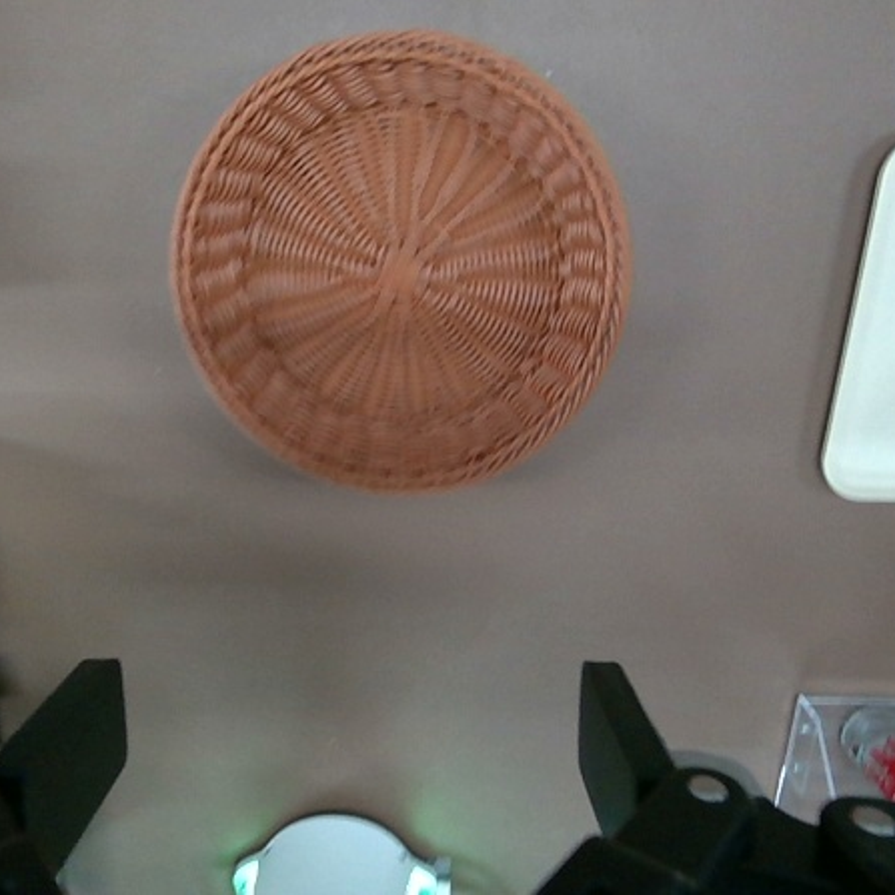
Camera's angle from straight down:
21 degrees
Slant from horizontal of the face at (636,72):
0 degrees
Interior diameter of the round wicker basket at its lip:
27.4 centimetres
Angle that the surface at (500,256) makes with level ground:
3 degrees
